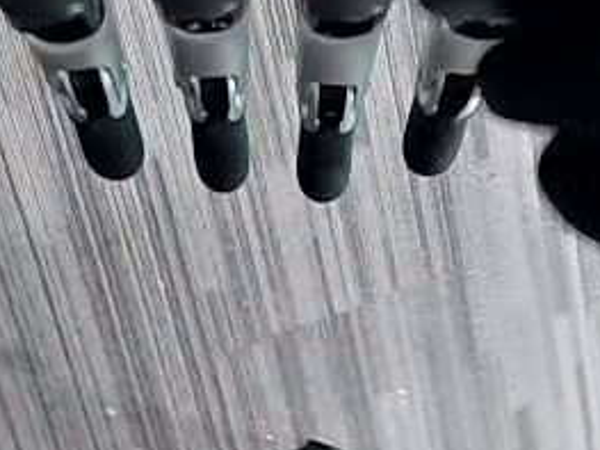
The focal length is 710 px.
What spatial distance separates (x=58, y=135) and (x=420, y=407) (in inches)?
18.87

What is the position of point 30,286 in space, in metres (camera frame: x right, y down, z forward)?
(-0.228, 0.054, 0.612)

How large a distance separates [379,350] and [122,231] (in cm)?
30.9

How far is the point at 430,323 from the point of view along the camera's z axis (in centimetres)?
81.6

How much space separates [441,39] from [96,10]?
0.067 metres

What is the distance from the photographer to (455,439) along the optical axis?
82.5cm

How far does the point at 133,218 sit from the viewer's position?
25.91 inches

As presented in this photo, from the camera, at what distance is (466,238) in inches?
33.40

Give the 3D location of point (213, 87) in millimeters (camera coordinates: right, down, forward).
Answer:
(-20, -31, 172)

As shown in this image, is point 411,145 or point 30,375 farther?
point 30,375

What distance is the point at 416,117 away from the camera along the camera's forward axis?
0.183m

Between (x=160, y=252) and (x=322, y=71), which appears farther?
(x=160, y=252)

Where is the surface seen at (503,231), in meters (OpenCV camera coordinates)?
(0.248, 0.010, 0.875)

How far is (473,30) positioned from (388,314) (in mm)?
669

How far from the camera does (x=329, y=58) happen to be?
16.8 cm

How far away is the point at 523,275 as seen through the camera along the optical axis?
2.919 ft

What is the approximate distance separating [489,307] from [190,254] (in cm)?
38.6

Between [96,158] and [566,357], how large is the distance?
86.7 cm

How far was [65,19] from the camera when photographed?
13.3 centimetres

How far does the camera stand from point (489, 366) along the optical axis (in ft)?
2.810
